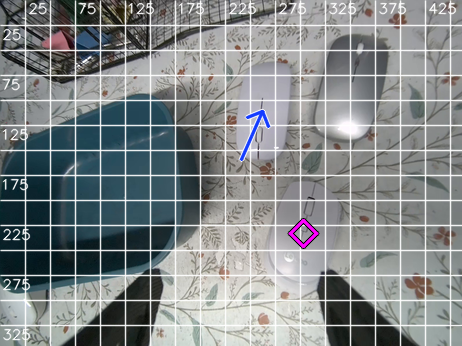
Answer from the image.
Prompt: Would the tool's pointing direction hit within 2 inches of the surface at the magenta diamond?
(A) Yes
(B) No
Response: (B) No

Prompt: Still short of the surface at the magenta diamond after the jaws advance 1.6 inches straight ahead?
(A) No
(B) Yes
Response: (B) Yes

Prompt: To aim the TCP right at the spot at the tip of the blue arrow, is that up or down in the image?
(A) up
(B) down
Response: (A) up

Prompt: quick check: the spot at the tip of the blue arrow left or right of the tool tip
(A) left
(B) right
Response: (B) right

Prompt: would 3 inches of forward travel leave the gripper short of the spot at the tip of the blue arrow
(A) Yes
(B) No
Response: (A) Yes

